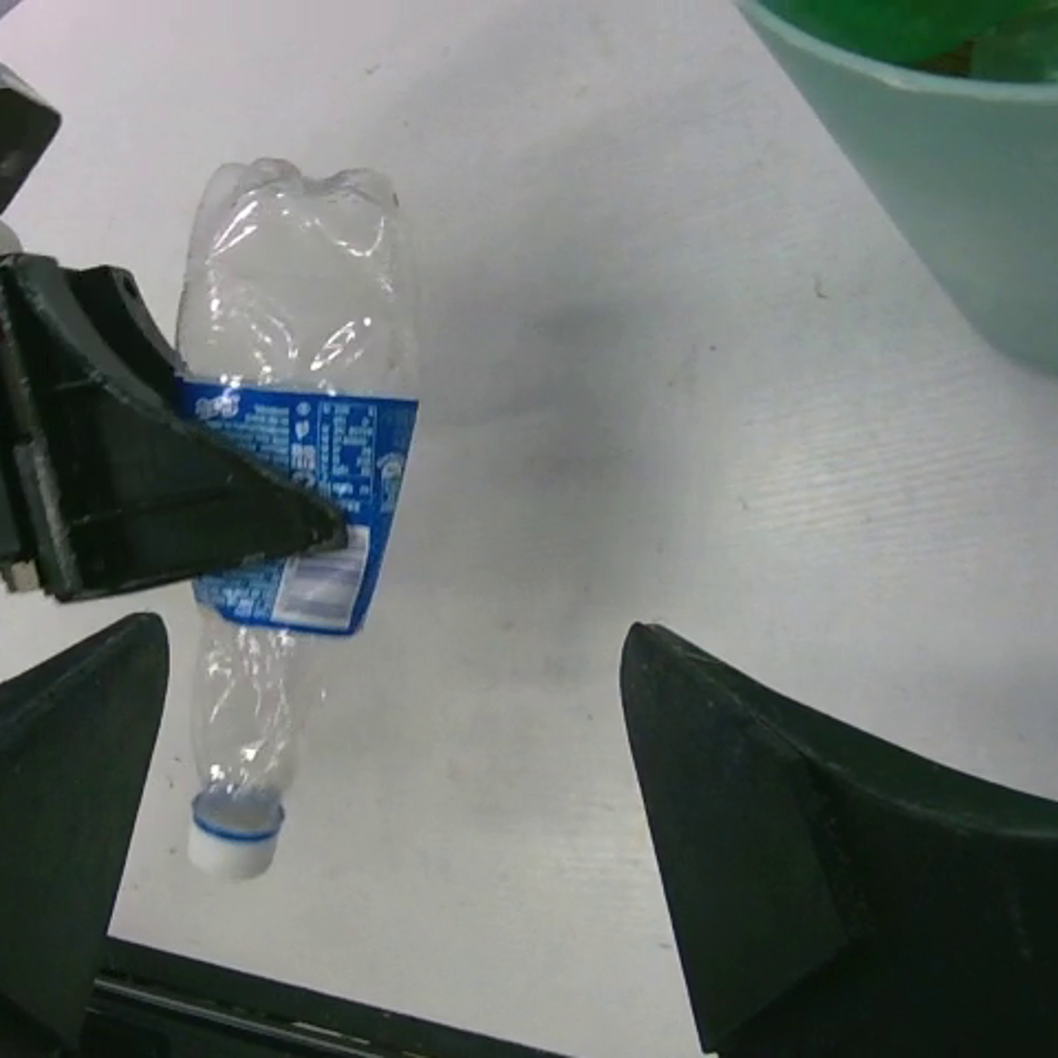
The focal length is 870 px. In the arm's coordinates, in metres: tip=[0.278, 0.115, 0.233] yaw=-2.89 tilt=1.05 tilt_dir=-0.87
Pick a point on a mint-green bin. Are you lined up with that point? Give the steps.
Mint-green bin: pixel (997, 177)
Going straight down, the gripper lands at: (769, 591)
Offset right in the image ≈ 0.088 m
Offset up in the image ≈ 0.060 m
Image right, in the arm's axes = (cos(yaw), sin(yaw)) = (cos(-2.89), sin(-2.89)) = (-0.969, -0.249)
Image up, in the arm's axes = (-sin(yaw), cos(yaw)) = (0.249, -0.969)
Move = offset right × image right + offset up × image up = 0.088 × (-0.969, -0.249) + 0.060 × (0.249, -0.969) = (-0.070, -0.080) m
Target = tip + move = (0.278, 0.115) + (-0.070, -0.080) = (0.208, 0.035) m
Length of the move = √((-0.070)² + (-0.080)²) = 0.106 m
Lined up (within 0.02 m)? 0.106 ≥ 0.02, so no
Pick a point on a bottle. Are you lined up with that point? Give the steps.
Bottle: pixel (296, 342)
Going straight down, the gripper lands at: (769, 591)
Offset right in the image ≈ -0.091 m
Offset up in the image ≈ 0.078 m
Image right, in the arm's axes = (cos(yaw), sin(yaw)) = (cos(-2.89), sin(-2.89)) = (-0.969, -0.249)
Image up, in the arm's axes = (-sin(yaw), cos(yaw)) = (0.249, -0.969)
Move = offset right × image right + offset up × image up = -0.091 × (-0.969, -0.249) + 0.078 × (0.249, -0.969) = (0.108, -0.053) m
Target = tip + move = (0.278, 0.115) + (0.108, -0.053) = (0.386, 0.062) m
Length of the move = √(0.108² + (-0.053)²) = 0.120 m
Lined up (within 0.02 m)? 0.120 ≥ 0.02, so no
